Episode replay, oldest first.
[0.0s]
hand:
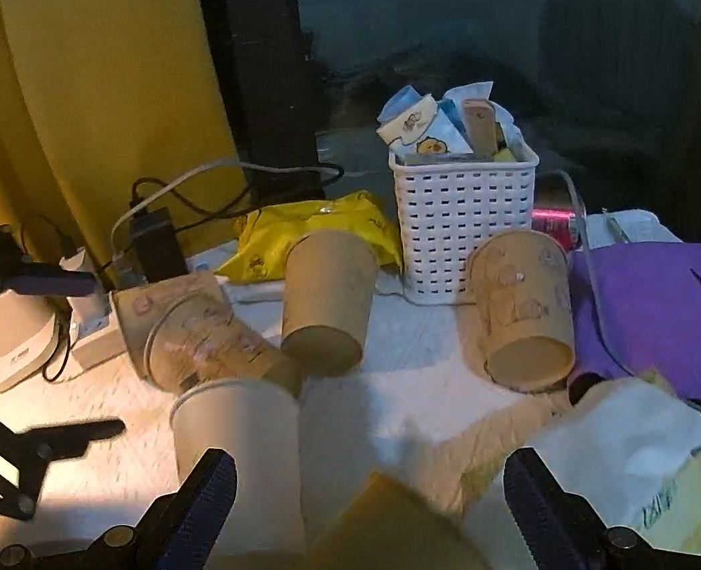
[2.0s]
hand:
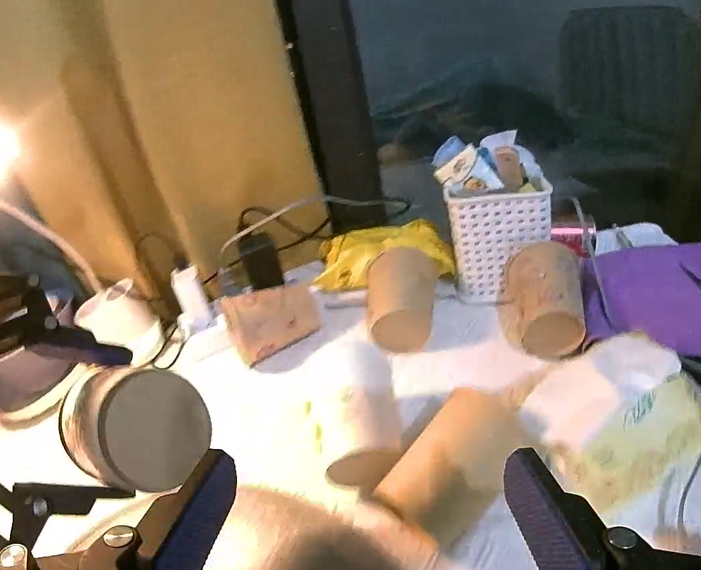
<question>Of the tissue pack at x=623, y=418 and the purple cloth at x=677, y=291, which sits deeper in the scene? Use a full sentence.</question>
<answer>In terms of distance to the camera, between the tissue pack at x=623, y=418 and the purple cloth at x=677, y=291 the larger belongs to the purple cloth.</answer>
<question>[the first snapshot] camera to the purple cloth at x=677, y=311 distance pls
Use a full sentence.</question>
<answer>Looking through the camera, the purple cloth at x=677, y=311 is about 9.0in away.</answer>
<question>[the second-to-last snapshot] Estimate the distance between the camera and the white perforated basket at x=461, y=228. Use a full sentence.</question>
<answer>Seen from the camera, the white perforated basket at x=461, y=228 lies at a depth of 11.6in.</answer>
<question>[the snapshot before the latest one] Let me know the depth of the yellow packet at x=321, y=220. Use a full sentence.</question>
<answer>In camera coordinates, the yellow packet at x=321, y=220 has a depth of 13.0in.</answer>
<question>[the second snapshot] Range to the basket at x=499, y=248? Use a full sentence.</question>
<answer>The distance from the camera to the basket at x=499, y=248 is 15.4in.</answer>
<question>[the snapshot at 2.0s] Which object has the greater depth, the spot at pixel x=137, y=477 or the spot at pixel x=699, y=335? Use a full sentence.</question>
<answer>For the spot at pixel x=137, y=477 versus the spot at pixel x=699, y=335, the deeper object is the spot at pixel x=699, y=335.</answer>
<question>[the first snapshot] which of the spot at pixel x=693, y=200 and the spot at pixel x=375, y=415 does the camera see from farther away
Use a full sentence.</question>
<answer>Of the two, the spot at pixel x=693, y=200 and the spot at pixel x=375, y=415, the farther is the spot at pixel x=693, y=200.</answer>
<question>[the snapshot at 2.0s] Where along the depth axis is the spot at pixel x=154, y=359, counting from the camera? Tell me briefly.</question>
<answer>The spot at pixel x=154, y=359 sits 17.8in from the camera.</answer>
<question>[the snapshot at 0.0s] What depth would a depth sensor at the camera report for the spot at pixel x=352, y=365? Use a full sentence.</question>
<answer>Looking through the camera, the spot at pixel x=352, y=365 is about 10.9in away.</answer>
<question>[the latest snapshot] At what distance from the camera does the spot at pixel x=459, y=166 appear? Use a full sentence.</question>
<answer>The distance between the lens and the spot at pixel x=459, y=166 is 15.5in.</answer>
